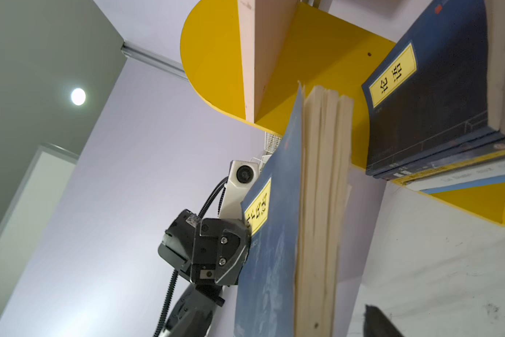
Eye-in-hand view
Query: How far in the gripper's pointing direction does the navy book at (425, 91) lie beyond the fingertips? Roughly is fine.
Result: 187mm.
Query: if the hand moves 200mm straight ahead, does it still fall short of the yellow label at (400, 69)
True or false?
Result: True.
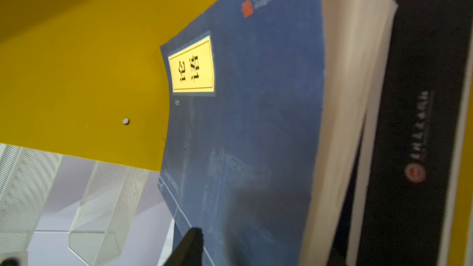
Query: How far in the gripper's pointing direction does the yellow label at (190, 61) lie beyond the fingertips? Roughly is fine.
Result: 94mm.
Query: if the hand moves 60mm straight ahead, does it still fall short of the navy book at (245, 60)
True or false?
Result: False.
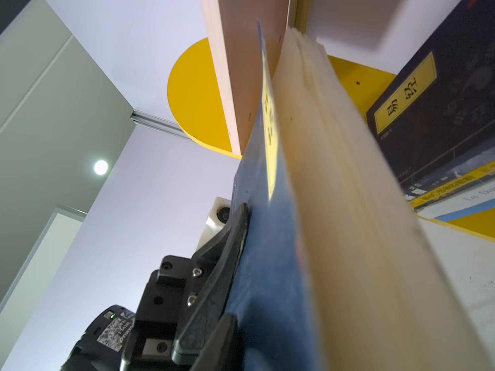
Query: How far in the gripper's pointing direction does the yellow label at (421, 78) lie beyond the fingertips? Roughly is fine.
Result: 181mm.
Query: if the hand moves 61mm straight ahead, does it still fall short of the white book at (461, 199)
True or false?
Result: True.
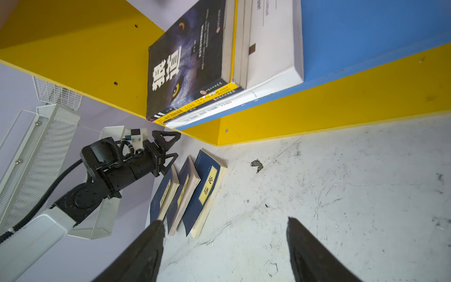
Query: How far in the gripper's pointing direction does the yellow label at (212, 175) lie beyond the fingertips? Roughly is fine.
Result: 264mm.
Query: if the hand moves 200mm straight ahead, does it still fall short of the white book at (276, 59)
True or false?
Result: False.
